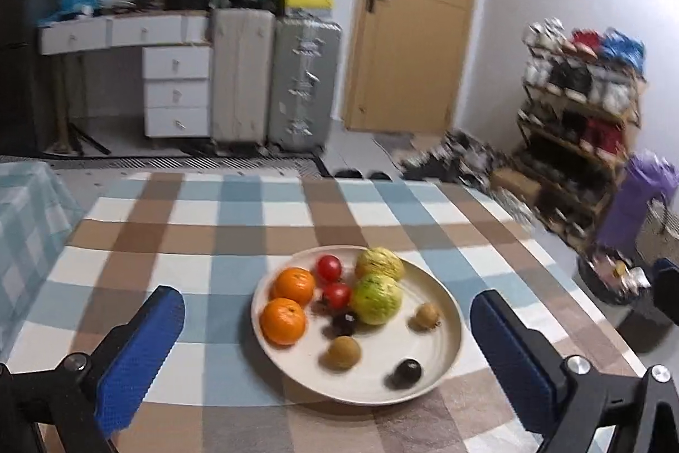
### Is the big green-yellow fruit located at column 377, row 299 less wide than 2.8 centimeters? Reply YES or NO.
NO

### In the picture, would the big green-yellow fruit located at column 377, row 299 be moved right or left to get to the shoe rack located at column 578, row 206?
Right

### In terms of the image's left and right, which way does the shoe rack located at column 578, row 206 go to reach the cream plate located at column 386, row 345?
Left

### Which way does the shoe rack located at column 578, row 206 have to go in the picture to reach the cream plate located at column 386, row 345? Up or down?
Down

